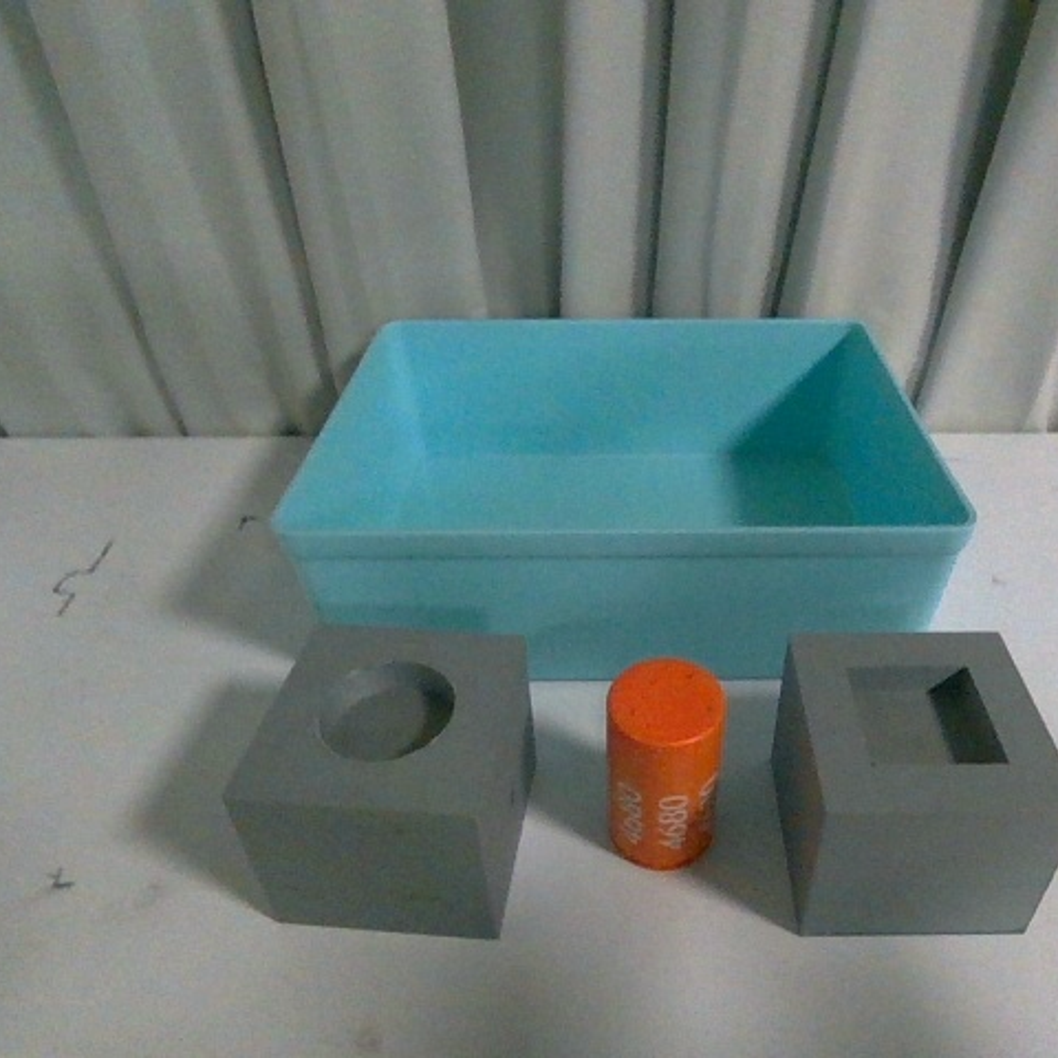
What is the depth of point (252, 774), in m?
0.315
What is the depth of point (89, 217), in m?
0.545
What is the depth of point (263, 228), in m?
0.529
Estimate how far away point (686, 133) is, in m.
0.514
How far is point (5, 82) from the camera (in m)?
0.506
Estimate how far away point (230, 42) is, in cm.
47.3
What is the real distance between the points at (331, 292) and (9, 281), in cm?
19.8
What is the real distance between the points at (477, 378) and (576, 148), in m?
0.184
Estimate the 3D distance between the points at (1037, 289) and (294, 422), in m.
0.530
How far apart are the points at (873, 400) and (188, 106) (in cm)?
43.9
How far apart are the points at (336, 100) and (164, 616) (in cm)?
32.0
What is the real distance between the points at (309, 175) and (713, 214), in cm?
24.5
